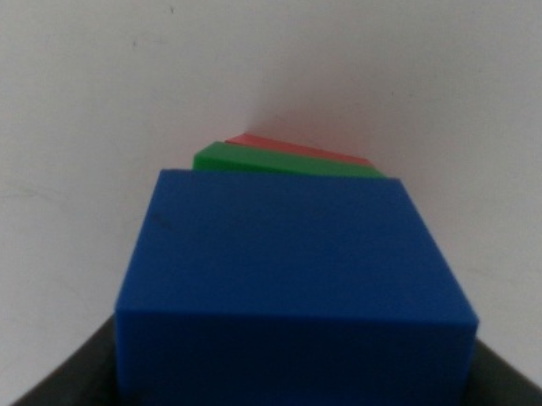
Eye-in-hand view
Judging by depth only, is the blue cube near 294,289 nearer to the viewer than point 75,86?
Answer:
yes
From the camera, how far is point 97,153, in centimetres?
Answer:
24.4 centimetres
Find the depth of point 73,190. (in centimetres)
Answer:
24.7 centimetres
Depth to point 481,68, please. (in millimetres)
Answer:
229 millimetres
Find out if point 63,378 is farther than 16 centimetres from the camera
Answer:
no
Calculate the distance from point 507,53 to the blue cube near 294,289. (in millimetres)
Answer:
174 millimetres
